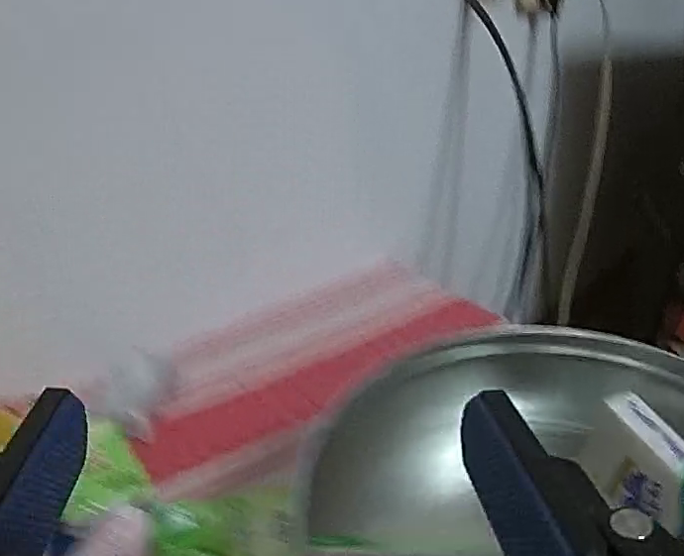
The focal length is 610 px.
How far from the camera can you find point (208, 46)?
341 millimetres

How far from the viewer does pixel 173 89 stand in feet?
1.103

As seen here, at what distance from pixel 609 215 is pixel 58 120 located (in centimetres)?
82.1

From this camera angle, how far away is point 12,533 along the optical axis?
7.7 cm

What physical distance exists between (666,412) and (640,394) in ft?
0.062

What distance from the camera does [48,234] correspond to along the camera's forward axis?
1.027 feet

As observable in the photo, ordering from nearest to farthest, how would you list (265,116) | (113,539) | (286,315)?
(113,539) → (265,116) → (286,315)

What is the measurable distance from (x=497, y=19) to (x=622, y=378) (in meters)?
0.372

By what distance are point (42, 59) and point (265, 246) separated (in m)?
0.204

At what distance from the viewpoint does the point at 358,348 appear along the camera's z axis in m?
0.428

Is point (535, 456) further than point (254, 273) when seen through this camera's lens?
No

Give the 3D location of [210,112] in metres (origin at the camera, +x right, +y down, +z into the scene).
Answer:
(-0.079, -0.101, 0.360)

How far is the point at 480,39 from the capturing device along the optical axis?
20.53 inches

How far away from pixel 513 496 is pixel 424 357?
0.600 ft

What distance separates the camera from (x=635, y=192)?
3.129 ft

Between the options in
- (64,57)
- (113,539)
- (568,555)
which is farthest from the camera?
(64,57)

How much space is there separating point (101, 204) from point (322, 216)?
0.178 m

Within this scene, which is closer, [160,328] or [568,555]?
[568,555]

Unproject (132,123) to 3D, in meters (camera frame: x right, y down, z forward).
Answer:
(-0.118, -0.087, 0.326)

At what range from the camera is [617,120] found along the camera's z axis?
2.652ft

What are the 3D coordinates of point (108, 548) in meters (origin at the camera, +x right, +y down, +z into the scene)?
(-0.096, 0.118, 0.232)

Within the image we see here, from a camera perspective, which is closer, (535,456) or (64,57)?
(535,456)

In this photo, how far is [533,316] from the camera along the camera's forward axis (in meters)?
0.796
